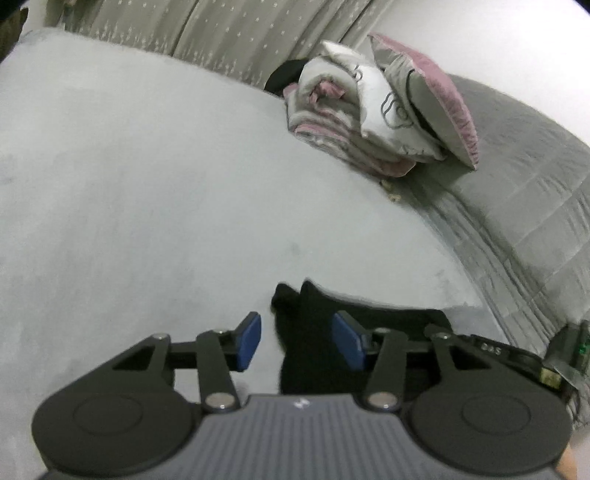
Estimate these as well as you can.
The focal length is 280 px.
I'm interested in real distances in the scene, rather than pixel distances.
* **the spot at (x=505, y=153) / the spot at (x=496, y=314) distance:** 553 mm.
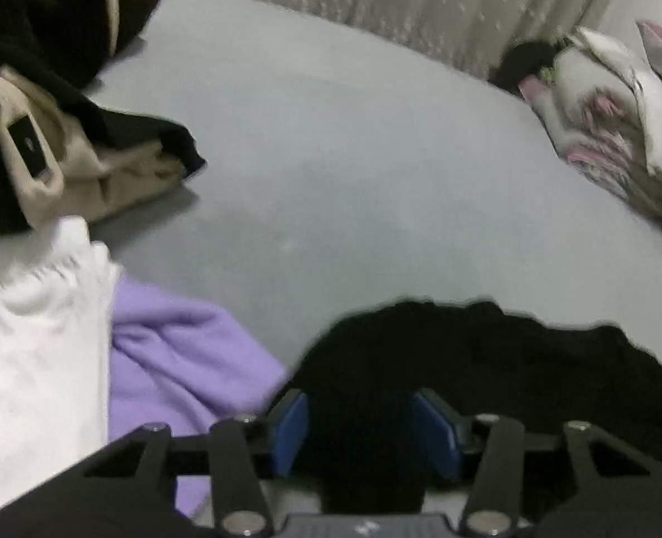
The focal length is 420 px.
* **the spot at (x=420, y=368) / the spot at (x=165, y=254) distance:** 190 mm.
